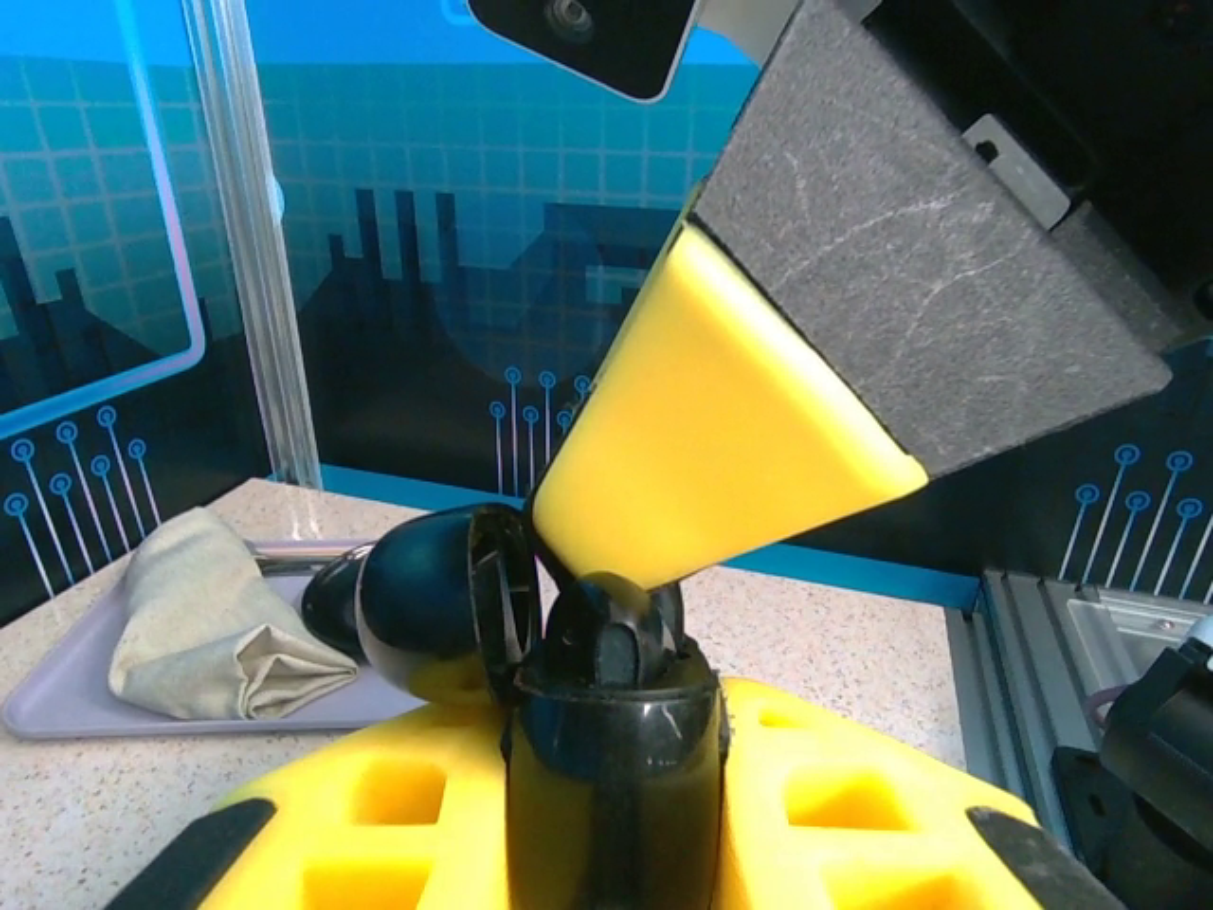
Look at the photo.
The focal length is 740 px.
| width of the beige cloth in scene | 126 mm. |
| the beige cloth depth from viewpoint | 473 mm. |
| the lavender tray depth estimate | 493 mm. |
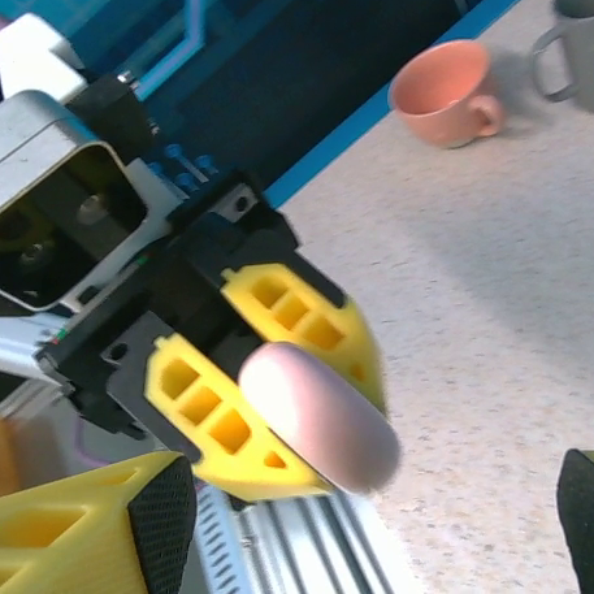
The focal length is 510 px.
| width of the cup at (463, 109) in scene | 112 mm. |
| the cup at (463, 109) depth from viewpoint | 530 mm. |
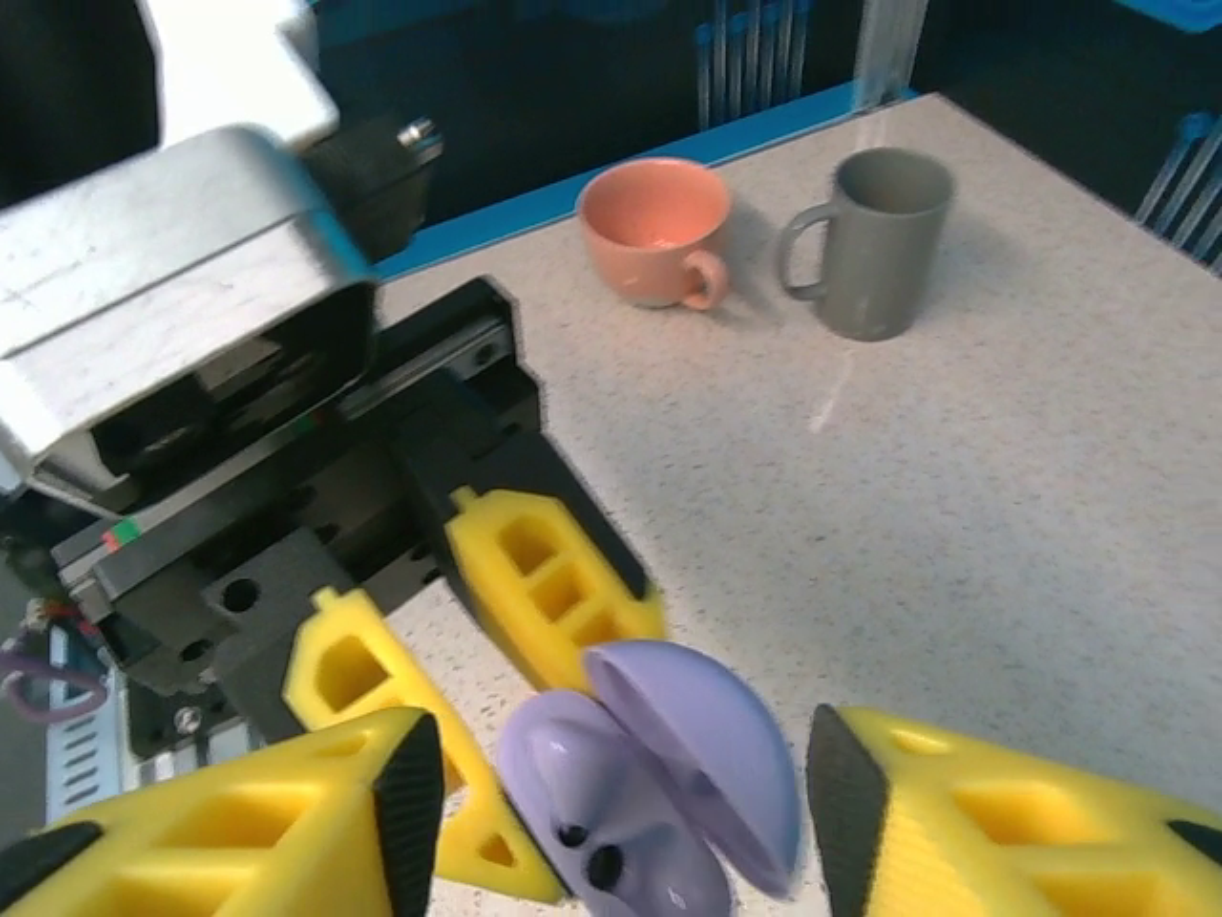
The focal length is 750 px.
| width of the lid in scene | 20 mm. |
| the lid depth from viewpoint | 111 mm. |
